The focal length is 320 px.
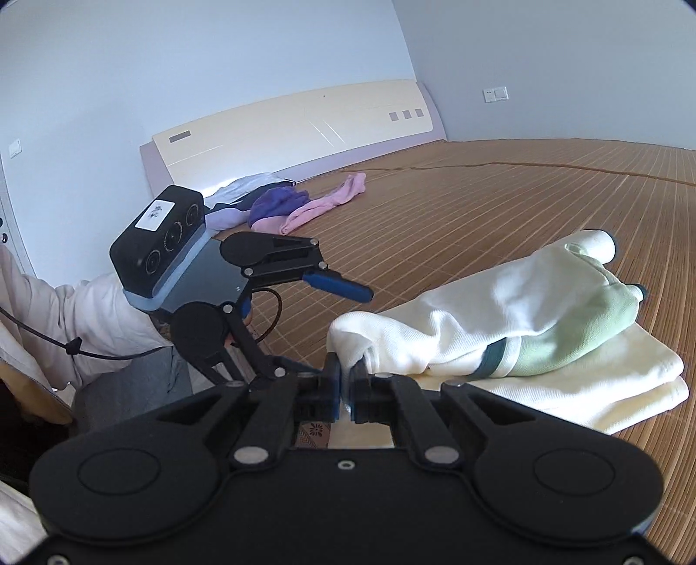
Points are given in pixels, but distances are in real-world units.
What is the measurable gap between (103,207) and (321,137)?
3.985 ft

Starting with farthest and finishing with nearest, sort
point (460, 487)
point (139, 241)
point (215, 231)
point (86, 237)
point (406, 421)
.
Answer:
point (86, 237)
point (215, 231)
point (139, 241)
point (406, 421)
point (460, 487)

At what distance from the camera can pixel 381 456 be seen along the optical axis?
5.8cm

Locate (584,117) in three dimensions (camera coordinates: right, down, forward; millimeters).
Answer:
(1211, -827, 1113)

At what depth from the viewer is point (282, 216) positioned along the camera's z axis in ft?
2.700

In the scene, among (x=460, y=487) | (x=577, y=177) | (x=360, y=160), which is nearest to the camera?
(x=460, y=487)

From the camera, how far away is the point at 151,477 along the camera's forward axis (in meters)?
0.044

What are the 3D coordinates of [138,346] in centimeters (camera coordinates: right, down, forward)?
(-24.6, 7.8, 32.2)

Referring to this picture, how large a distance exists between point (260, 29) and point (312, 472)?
2.021m

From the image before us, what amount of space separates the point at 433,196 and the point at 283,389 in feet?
2.142

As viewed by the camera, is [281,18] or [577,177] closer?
[577,177]

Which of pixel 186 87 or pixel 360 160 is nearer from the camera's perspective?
pixel 186 87

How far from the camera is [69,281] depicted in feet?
3.975

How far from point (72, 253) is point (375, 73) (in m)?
2.068

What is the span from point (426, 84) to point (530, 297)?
86.81 inches

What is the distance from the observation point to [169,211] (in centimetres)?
21.7

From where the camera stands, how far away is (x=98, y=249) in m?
1.269

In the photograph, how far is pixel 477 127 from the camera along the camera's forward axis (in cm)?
172.4

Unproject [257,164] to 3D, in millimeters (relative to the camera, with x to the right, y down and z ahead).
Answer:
(-437, -592, 1494)

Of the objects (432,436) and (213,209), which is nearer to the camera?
(432,436)

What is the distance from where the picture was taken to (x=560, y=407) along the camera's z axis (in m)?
0.131

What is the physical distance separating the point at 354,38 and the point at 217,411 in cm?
221.9

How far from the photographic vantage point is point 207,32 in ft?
4.025
